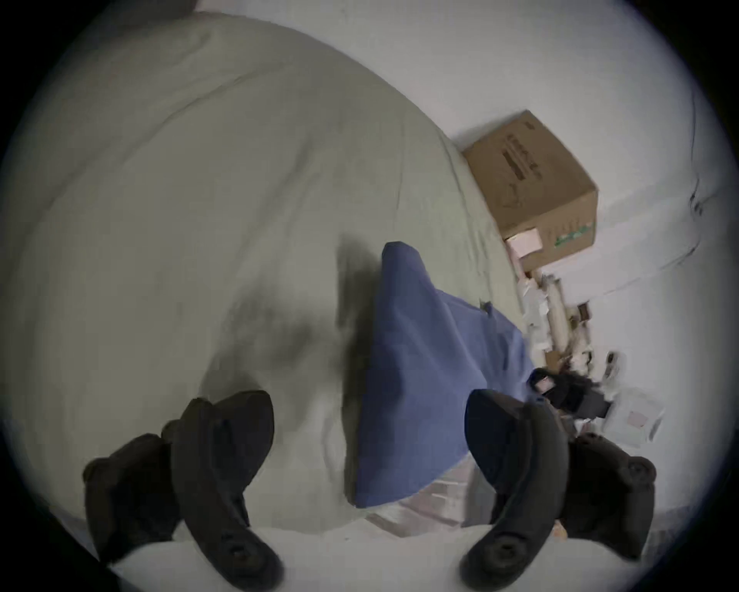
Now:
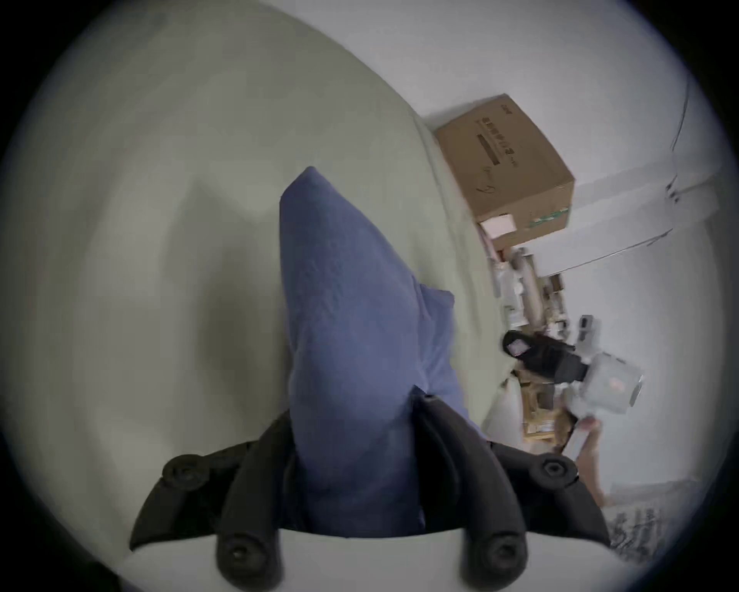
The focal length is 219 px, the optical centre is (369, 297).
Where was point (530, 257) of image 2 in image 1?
[558, 281]
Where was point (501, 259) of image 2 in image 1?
[527, 277]
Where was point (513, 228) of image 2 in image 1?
[539, 246]
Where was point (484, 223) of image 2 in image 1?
[510, 240]
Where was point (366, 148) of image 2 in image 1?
[386, 140]
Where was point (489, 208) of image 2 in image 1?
[515, 222]
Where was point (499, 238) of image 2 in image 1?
[526, 257]
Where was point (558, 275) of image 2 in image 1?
[586, 304]
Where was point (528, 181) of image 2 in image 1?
[552, 195]
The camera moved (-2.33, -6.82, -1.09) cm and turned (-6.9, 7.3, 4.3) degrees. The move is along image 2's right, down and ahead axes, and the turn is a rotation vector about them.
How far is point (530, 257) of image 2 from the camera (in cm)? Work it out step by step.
Match in image 1: (558, 281)
Lens distortion: too large to triangulate
Depth by eye ≈ 154.1 cm
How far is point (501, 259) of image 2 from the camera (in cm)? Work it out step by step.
Match in image 1: (527, 277)
Lens distortion: too large to triangulate
Depth by eye ≈ 120.2 cm
